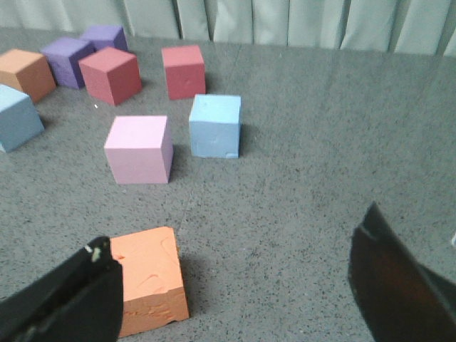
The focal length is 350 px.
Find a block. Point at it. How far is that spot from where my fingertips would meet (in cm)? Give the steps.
Where the fingertips would meet: pixel (234, 259), depth ≈ 11.7 cm
Block: pixel (154, 292), depth ≈ 26.6 cm
Forward = object depth − fingertip depth = 26.6 − 11.7 = 14.9 cm
Right of the fingertips ≈ -5.7 cm
Down from the fingertips ≈ 6.6 cm
Distance = √(forward² + right² + down²) = √(14.9² + (-5.7)² + 6.6²) = 17.3 cm
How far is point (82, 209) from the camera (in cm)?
39.8
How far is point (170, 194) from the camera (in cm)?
41.6
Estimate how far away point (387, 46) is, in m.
0.675
